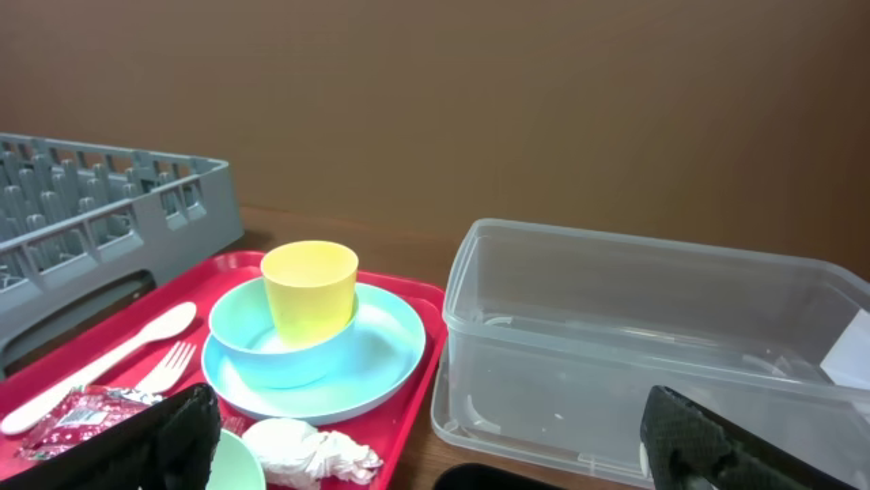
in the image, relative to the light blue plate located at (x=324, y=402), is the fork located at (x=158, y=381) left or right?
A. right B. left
B
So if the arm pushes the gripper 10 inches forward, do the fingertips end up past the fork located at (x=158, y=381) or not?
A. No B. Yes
B
